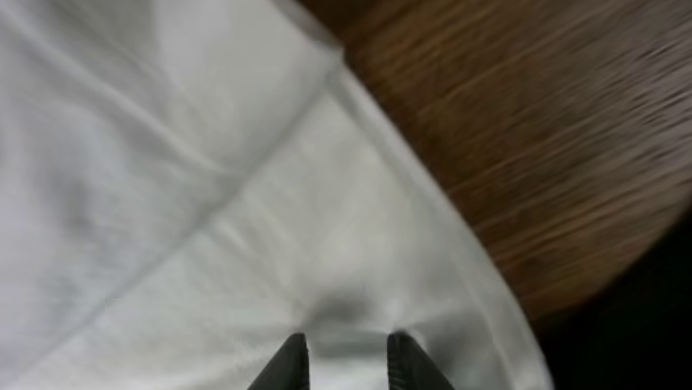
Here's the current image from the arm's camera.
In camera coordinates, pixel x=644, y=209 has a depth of 8.0 centimetres.
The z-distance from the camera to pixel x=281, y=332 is 10.2 centimetres.
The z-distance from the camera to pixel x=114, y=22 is 7.2 centimetres.
